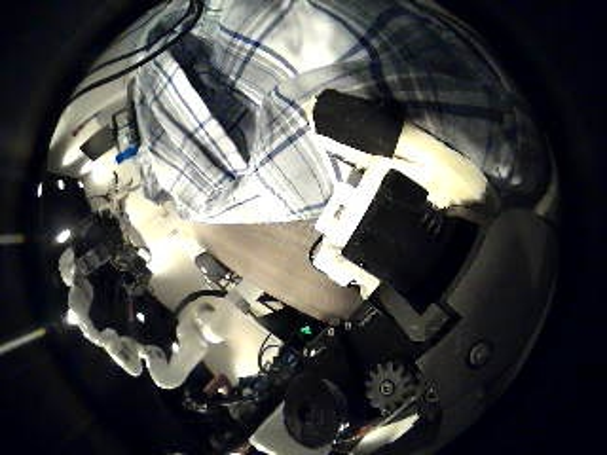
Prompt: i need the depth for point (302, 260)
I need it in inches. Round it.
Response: It's about 6 in away.

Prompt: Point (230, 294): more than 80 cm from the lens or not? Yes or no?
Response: no

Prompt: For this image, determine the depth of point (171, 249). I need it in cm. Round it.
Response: Maybe 355 cm.

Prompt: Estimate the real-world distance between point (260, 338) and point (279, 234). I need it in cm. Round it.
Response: I'd say 504 cm.

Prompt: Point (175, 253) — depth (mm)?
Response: About 3612 mm.

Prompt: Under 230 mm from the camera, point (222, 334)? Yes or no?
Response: no

